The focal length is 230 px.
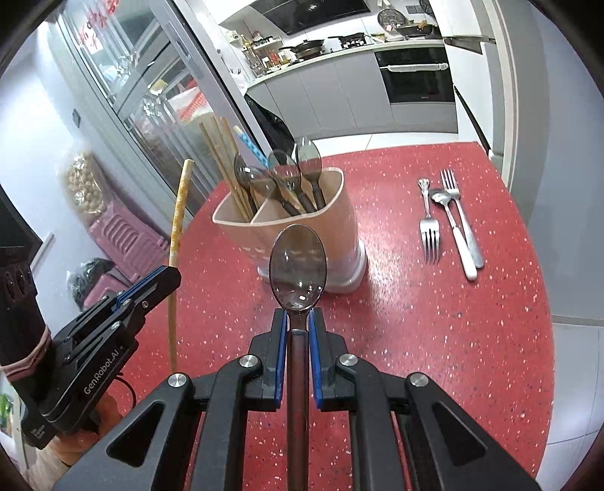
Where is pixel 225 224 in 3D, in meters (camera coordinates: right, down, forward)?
(-0.078, -0.037, 0.248)

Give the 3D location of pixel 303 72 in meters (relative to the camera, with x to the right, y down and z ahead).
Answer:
(0.065, -1.554, 1.485)

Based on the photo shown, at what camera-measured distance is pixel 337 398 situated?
63 millimetres

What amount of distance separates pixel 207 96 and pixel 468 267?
0.68 m

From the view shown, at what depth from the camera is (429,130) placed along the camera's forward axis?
1.42 meters

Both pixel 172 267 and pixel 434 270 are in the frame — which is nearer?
pixel 172 267

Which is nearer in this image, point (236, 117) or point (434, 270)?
point (434, 270)

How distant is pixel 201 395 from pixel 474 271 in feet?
0.92

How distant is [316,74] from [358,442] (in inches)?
82.95

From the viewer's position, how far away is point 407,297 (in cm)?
24.3

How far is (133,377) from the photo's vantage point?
1.063 ft

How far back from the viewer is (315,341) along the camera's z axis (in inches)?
3.55

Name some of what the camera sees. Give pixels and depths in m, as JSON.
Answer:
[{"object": "small spoon", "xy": [463, 250], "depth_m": 0.233}]

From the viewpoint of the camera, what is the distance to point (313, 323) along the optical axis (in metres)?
0.10

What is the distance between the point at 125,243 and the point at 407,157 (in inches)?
59.71

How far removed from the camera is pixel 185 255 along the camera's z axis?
20.00 inches

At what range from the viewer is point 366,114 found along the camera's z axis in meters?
1.59

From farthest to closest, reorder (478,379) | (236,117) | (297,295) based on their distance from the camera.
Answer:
(236,117) > (478,379) > (297,295)
